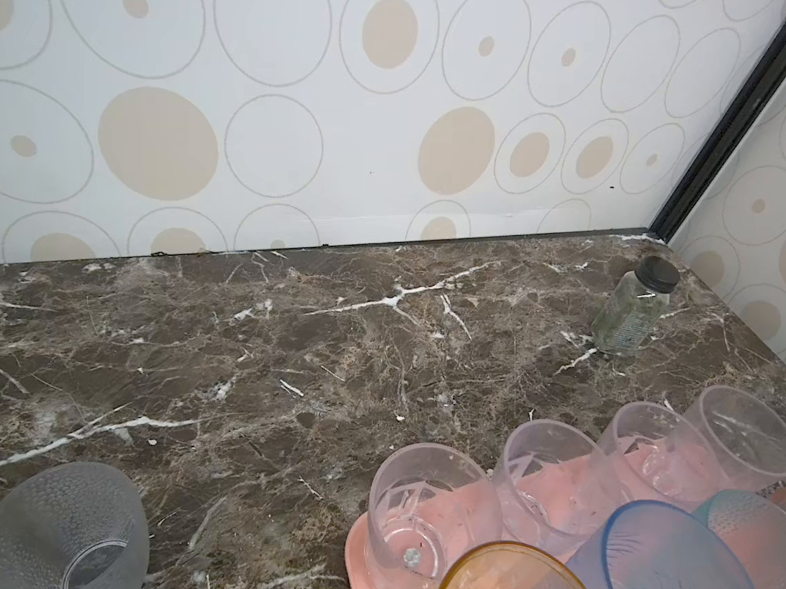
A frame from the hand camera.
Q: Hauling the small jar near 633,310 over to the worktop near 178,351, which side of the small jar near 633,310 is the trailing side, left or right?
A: right
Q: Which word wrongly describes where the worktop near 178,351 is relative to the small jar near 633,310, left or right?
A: right
